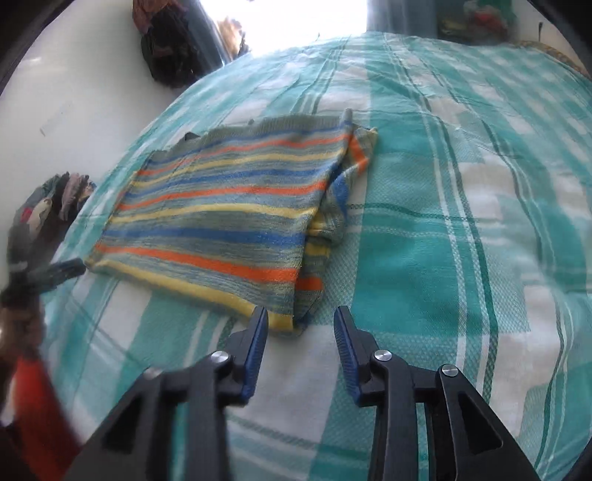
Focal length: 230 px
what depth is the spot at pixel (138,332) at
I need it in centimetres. Approximately 15.1 cm.
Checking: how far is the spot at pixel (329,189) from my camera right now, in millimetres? Approximately 176 mm.
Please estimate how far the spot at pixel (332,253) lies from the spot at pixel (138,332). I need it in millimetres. Approximately 173 mm.
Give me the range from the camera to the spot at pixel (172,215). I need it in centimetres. Approximately 22.7 cm.
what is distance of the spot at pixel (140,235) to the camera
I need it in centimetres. Approximately 23.3 cm.
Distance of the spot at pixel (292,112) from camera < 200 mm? No.
